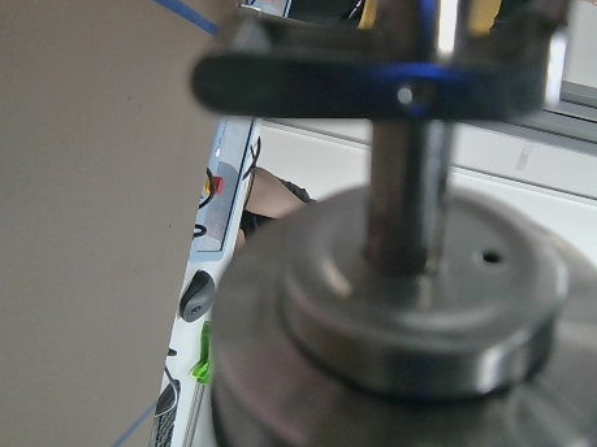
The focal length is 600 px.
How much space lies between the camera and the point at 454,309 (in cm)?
10.9

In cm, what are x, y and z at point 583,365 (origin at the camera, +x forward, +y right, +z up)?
(11.1, 5.3, -2.7)

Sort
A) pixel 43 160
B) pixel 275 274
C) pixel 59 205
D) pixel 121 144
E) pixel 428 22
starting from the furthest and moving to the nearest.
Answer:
pixel 121 144 → pixel 59 205 → pixel 43 160 → pixel 275 274 → pixel 428 22

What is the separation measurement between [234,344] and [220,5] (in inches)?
19.21

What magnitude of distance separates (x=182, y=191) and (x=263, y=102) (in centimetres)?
48.9

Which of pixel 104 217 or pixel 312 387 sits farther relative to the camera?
pixel 104 217

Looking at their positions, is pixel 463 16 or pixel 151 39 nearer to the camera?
pixel 463 16

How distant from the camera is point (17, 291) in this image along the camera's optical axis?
344 mm

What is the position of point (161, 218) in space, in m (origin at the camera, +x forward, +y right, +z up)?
(0.546, -0.122, 0.004)

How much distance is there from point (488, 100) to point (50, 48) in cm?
27.2

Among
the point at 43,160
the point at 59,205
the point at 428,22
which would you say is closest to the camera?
the point at 428,22

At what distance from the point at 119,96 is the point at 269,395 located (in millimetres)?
334

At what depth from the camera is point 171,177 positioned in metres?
0.540

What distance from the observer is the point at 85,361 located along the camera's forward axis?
1.513ft

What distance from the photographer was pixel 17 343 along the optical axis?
359 mm

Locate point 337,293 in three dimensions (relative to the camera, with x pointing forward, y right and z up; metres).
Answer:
(0.114, 0.007, -0.013)

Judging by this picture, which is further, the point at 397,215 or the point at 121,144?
the point at 121,144

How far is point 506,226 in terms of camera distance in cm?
12.9

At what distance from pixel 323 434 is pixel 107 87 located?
0.329 meters

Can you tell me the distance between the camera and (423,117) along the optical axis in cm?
10.2

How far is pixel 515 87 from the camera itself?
10.5 centimetres

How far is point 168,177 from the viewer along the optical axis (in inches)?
20.95

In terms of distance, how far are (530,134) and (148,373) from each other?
44.8 centimetres
